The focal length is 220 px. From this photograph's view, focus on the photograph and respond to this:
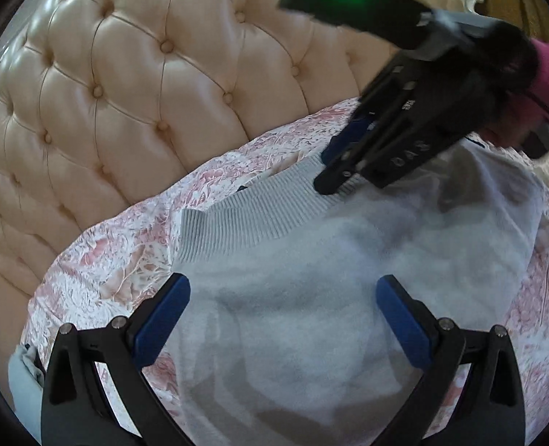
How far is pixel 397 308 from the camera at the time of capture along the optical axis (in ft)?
0.272

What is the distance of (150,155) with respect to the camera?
1.024ft

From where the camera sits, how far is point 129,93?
0.238 meters

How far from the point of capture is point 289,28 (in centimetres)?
25.6

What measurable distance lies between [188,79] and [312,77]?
20.9 cm

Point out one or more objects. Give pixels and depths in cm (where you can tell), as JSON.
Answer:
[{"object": "tufted cream headboard", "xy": [135, 95], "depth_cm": 24.5}, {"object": "pink floral bedspread", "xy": [117, 248], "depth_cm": 22.1}, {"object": "folded teal garment", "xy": [22, 371]}, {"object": "pale grey sweater", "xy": [298, 313], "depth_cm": 11.5}]

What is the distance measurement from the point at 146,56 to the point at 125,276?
0.973ft

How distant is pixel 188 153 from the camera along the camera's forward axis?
33.4 cm

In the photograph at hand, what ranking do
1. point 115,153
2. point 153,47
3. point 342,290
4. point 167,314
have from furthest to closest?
point 115,153 > point 153,47 > point 342,290 > point 167,314

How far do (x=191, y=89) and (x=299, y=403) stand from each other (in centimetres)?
37.1

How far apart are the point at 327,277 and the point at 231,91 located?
310mm

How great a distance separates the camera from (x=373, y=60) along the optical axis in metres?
0.331

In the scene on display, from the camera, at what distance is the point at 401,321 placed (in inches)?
3.06

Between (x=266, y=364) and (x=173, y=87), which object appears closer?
(x=266, y=364)

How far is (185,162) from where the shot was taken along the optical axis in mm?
341

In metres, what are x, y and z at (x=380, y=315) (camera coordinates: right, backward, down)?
(0.054, -0.100, 0.049)

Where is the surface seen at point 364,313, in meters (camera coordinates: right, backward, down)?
(0.047, -0.103, 0.048)

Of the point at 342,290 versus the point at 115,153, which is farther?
the point at 115,153
